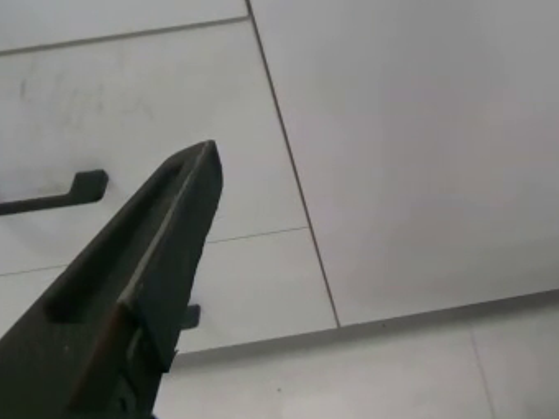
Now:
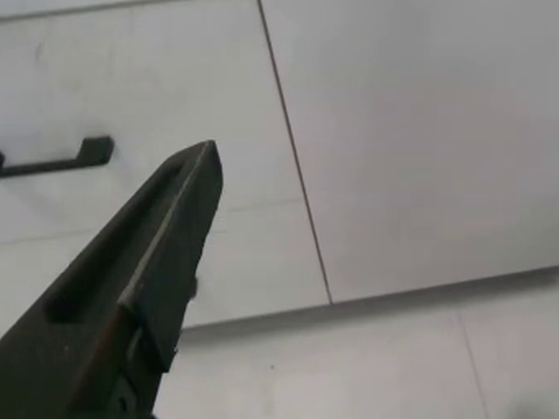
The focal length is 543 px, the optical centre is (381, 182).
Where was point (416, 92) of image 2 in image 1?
[426, 119]
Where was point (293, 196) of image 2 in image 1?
[297, 224]
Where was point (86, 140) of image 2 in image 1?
[78, 175]
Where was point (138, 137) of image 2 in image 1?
[134, 168]
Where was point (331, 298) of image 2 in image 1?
[338, 322]
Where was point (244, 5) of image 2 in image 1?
[240, 35]
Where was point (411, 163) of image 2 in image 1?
[421, 189]
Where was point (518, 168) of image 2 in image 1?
[533, 192]
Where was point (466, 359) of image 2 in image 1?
[478, 381]
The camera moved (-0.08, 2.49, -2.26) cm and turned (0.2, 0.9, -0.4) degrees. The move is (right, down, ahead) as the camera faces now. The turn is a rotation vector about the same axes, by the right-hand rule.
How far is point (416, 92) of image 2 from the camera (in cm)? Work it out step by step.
Same point in image 1: (426, 119)
Lens distortion: small
Corrected for the turn = (426, 119) rotated by (-0.2, -0.9, 0.4) degrees = (418, 121)
Shift in y = 121 - 92 = 29 px
Pixels from centre = 121 - 182 = -61 px
Depth = (focal length * move down - pixels from centre * move ahead) / shift = (543 * 2.49 - (-61) * (-2.26)) / 29 = (1352.07 - 137.86) / 29 = 1214.21 / 29 = 41.9 cm
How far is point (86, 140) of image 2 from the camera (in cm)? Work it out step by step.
Same point in image 1: (78, 175)
Lens distortion: small
Corrected for the turn = (78, 175) rotated by (-0.2, -0.9, 0.4) degrees = (67, 175)
Shift in y = 175 - 140 = 35 px
Pixels from centre = 175 - 182 = -7 px
Depth = (focal length * move down - pixels from centre * move ahead) / shift = (543 * 2.49 - (-7) * (-2.26)) / 35 = (1352.07 - 15.82) / 35 = 1336.25 / 35 = 38.2 cm
